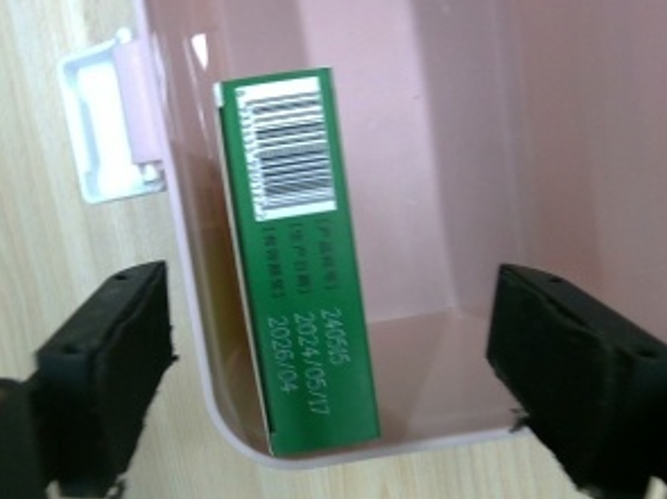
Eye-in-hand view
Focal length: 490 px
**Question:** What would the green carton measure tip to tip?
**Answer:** 9.6 centimeters

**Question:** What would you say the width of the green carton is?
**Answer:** 2.8 centimeters

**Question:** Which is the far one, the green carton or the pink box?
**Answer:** the pink box

